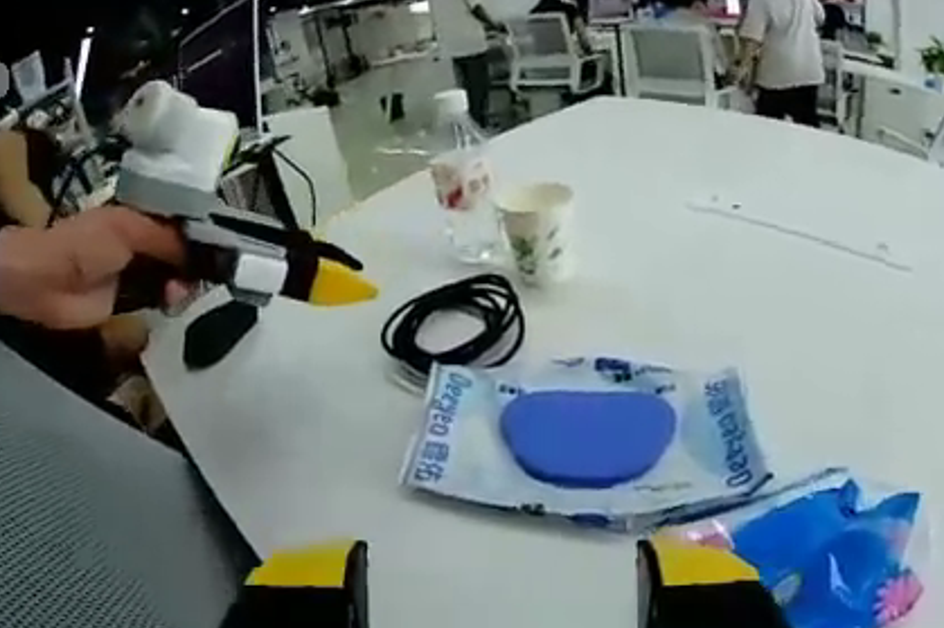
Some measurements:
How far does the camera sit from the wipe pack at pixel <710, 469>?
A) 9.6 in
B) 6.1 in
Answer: A)
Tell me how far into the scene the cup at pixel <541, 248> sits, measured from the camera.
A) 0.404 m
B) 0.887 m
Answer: A)
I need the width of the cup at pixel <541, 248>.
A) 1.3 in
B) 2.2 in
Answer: B)
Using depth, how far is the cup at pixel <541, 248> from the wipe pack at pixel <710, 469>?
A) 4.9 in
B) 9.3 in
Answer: B)
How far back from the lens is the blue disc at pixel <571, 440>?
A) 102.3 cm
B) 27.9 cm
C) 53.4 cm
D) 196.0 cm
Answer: B)
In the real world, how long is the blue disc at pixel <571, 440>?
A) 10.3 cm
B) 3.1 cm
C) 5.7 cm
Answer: A)
